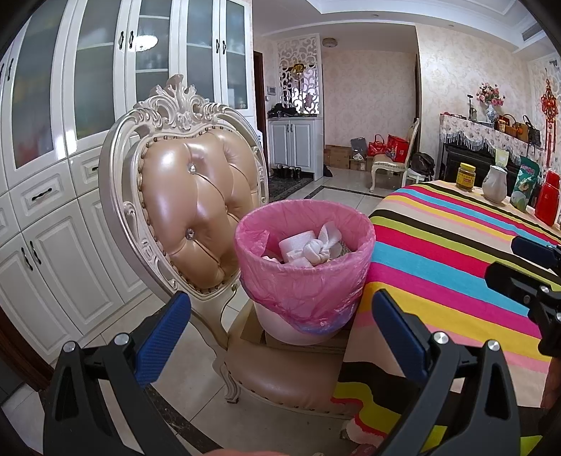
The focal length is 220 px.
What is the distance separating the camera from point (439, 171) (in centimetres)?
204.2

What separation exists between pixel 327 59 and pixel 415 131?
246.1cm

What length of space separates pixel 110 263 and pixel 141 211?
1.073m

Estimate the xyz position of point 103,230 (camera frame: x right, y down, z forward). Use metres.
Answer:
(-0.997, 0.011, 0.943)

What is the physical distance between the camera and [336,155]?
13.045 feet

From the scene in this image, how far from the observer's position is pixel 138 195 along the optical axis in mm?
306

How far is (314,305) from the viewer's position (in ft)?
0.932

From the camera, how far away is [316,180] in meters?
3.306

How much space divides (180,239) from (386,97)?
4.115 metres

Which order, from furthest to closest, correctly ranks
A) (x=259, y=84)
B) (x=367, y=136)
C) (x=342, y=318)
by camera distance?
(x=367, y=136), (x=259, y=84), (x=342, y=318)

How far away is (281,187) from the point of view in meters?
3.031

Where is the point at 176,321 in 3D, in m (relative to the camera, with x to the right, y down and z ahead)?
(-0.049, 0.044, 0.089)

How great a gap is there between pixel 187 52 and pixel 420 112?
102.55 inches

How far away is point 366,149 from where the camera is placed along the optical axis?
3.698 m

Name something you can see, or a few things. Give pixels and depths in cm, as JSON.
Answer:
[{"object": "striped worktop", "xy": [461, 267], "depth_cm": 29.3}, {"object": "tufted chair", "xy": [197, 196], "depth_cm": 41.0}, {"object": "bin", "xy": [304, 278], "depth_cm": 27.1}]

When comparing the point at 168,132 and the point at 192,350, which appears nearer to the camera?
the point at 168,132

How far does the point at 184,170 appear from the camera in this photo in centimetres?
39.1

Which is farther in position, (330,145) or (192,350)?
(330,145)
